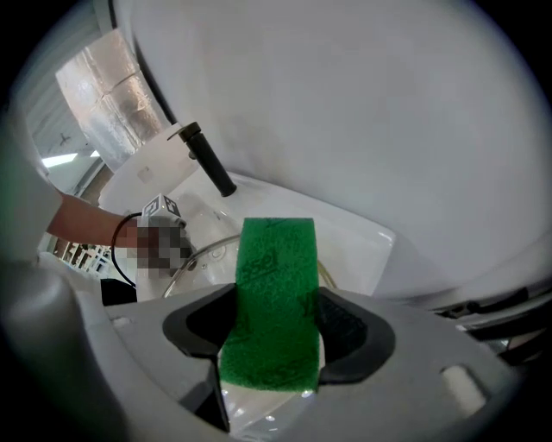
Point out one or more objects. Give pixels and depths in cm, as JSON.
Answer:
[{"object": "sponge", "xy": [272, 303], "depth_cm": 8.3}]

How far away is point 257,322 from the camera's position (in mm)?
78

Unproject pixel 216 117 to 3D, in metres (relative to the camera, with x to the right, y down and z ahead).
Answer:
(-0.143, -0.245, 0.246)

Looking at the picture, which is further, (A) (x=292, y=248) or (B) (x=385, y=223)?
(B) (x=385, y=223)

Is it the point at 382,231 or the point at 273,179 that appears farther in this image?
the point at 273,179

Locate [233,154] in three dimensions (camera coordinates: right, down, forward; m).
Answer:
(-0.115, -0.176, 0.312)

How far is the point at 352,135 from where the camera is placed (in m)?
0.108

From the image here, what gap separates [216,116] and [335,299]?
0.383 meters

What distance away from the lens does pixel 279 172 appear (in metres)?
0.238

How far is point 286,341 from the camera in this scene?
70 millimetres

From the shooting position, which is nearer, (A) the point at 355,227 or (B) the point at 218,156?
(A) the point at 355,227

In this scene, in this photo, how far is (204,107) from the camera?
244mm

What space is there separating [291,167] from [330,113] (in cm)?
10.9

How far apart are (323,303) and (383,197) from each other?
0.134m

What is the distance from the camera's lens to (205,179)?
42.2cm

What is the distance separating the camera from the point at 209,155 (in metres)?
0.236

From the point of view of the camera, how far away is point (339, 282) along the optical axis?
0.439 ft

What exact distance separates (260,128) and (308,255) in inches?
8.28
